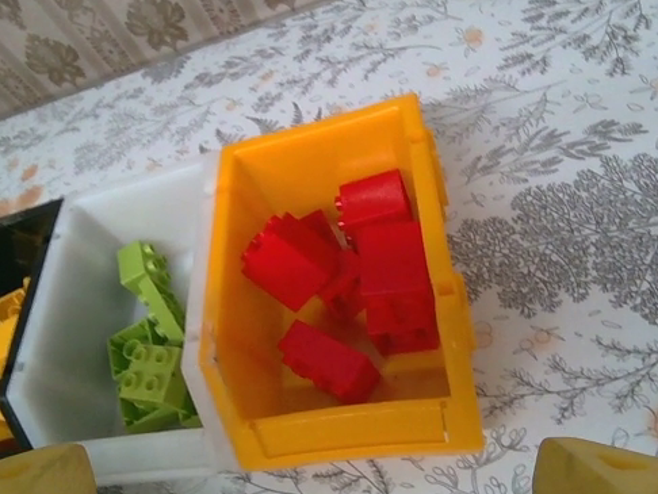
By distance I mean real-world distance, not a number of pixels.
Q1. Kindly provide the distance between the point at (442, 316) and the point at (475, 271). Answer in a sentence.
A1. Measured in 3D, the distance from the point at (442, 316) to the point at (475, 271) is 9.9 centimeters.

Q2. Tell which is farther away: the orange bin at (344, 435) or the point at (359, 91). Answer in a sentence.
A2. When the orange bin at (344, 435) and the point at (359, 91) are compared by camera distance, the farther is the point at (359, 91).

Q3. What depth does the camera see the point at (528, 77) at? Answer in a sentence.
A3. In this image, the depth of the point at (528, 77) is roughly 37.3 centimeters.

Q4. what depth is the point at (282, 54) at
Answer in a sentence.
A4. The scene depth at the point at (282, 54) is 48.6 centimeters.

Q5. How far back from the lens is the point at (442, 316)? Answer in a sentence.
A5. In camera coordinates, the point at (442, 316) has a depth of 22.0 centimeters.

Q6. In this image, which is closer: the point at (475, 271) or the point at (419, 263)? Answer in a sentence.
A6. When the point at (475, 271) and the point at (419, 263) are compared by distance to the camera, the closer is the point at (419, 263).

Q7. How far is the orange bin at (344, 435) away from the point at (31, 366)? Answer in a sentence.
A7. Taking depth into account, the orange bin at (344, 435) and the point at (31, 366) are 17.9 centimeters apart.

